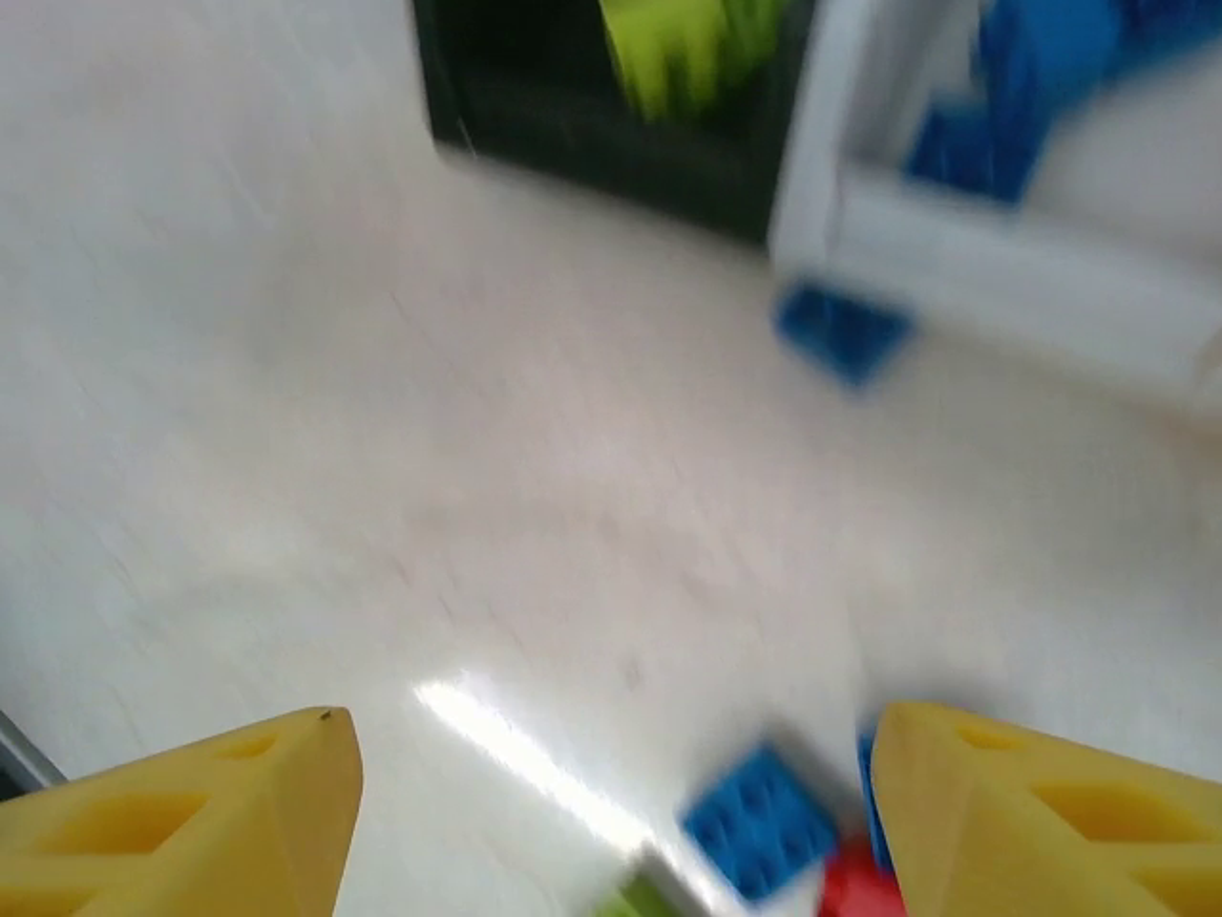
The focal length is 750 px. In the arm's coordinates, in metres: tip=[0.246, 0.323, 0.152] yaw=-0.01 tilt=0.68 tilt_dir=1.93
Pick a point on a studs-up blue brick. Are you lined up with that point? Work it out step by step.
Studs-up blue brick: at (760, 830)
Spot straight below the gripper: (745, 652)
Gap right in the picture ≈ 0.004 m
Gap up in the picture ≈ -0.046 m
Picture right, in the arm's axes = (cos(yaw), sin(yaw)) = (cos(-0.01), sin(-0.01)) = (1.000, -0.010)
Picture up, in the arm's axes = (-sin(yaw), cos(yaw)) = (0.010, 1.000)
Move = gap right × picture right + gap up × picture up = 0.004 × (1.000, -0.010) + (-0.046) × (0.010, 1.000) = (0.004, -0.046) m
Target = tip + move = (0.246, 0.323) + (0.004, -0.046) = (0.250, 0.277) m
Length of the move = √(0.004² + (-0.046)²) = 0.046 m
Lined up (within 0.02 m)? 0.046 ≥ 0.02, so no
